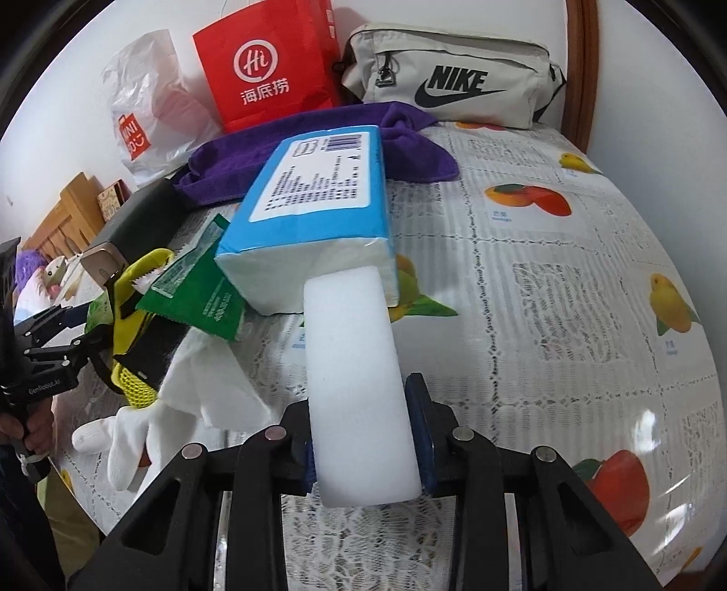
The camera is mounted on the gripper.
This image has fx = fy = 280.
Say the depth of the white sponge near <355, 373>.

The camera is 0.089 metres from the white sponge near <355, 373>.

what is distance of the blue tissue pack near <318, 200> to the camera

Its depth is about 0.133 metres.

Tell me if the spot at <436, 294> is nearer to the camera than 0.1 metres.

No

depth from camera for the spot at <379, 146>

About 0.178 metres from the camera.

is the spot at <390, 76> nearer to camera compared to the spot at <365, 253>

No

